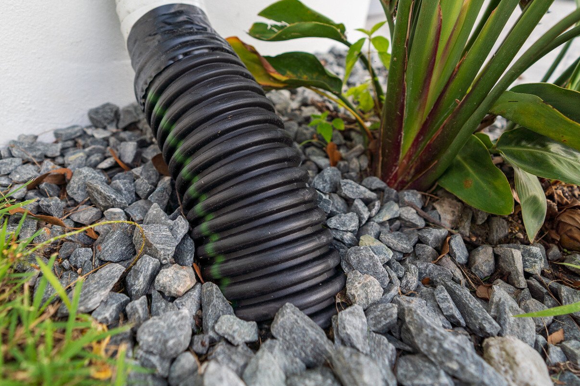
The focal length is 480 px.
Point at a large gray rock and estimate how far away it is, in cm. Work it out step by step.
Pixel: (301, 336)
Endpoints: (277, 313), (326, 360)
Apparent size = sqrt((326 - 277)**2 + (360 - 313)**2) = 68 px
True size ~ 6.1 cm
Depth = focal length * true size / apparent size = 480 * 6.1 / 68 = 43.1 cm
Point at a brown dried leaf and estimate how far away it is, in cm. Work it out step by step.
Pixel: (40, 217)
Endpoints: (10, 209), (68, 227)
Apparent size = sqrt((68 - 10)**2 + (227 - 209)**2) = 61 px
True size ~ 6.6 cm
Depth = focal length * true size / apparent size = 480 * 6.6 / 61 = 51.9 cm
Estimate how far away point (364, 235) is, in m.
0.558
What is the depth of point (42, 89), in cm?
68.6
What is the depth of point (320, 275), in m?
0.485
